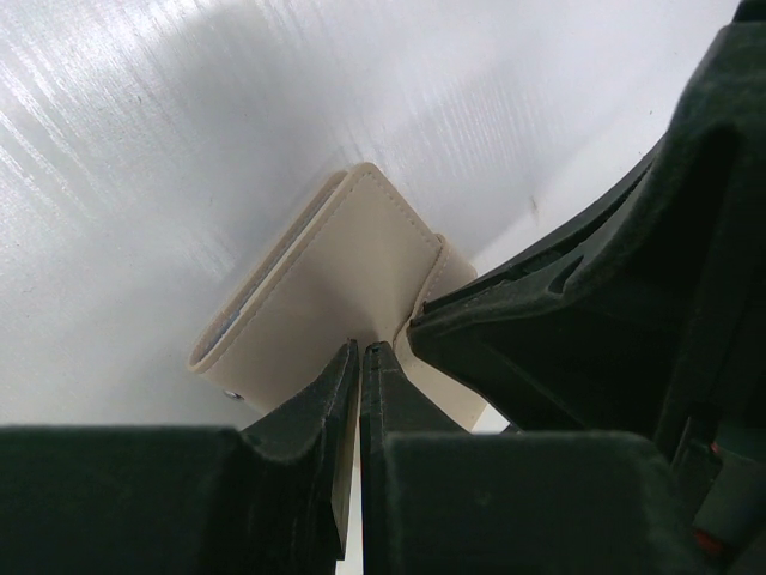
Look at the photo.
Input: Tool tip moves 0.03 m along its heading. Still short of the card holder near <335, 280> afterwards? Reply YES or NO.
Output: NO
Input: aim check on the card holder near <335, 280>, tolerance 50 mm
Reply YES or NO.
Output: YES
